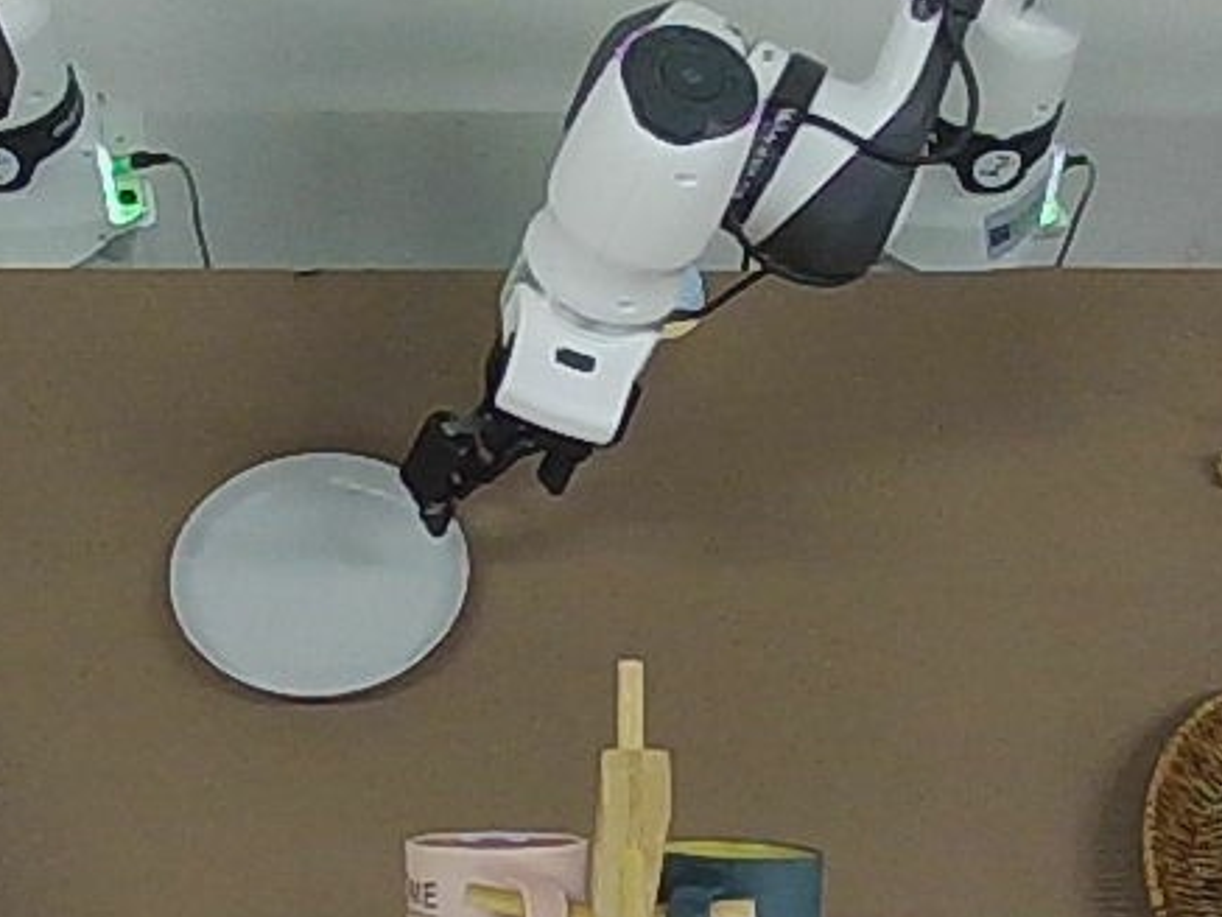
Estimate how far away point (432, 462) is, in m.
0.988
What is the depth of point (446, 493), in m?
1.017
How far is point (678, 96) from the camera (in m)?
0.809
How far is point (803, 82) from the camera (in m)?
0.894
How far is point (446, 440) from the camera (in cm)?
97.2
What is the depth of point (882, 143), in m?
0.884
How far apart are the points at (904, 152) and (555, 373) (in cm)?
21.4
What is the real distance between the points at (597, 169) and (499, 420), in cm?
19.2
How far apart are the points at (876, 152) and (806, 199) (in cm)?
4.2
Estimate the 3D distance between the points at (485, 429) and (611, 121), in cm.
22.6
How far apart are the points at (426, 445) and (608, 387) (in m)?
0.138
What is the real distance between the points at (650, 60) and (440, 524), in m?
0.333
